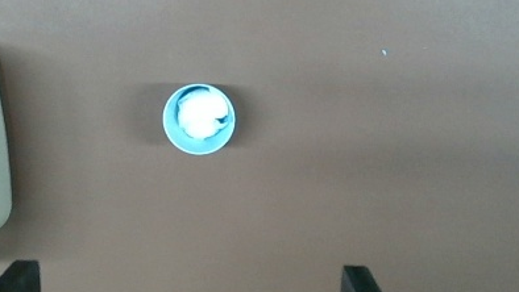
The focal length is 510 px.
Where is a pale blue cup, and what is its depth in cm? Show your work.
Position in the image: (191, 146)
Opposite edges: (162, 119), (235, 119)
Size in the image = 235 − 162 = 73 px
Physical size ≈ 8.1 cm
Depth = focal length × physical size / size in the image = 510 × 8.1 / 73 = 56.6 cm
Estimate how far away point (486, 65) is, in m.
0.616
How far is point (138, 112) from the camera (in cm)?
62.9
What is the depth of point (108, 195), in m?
0.646
